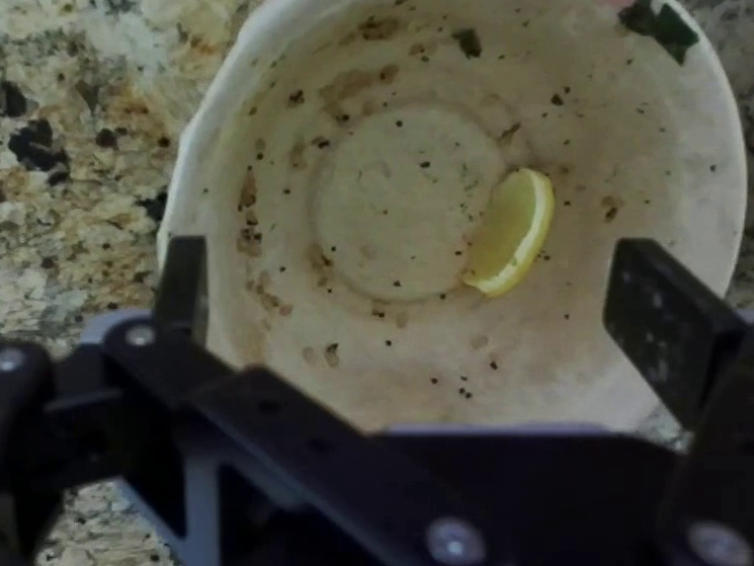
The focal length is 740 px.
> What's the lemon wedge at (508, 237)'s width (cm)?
Maybe 2.6 cm.
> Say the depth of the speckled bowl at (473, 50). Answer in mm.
Somewhere near 286 mm.
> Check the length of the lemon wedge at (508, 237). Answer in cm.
Probably 5.3 cm.
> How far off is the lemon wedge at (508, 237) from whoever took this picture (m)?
It's 0.298 m away.
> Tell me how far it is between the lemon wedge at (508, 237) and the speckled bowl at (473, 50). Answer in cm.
The distance is about 7.6 cm.
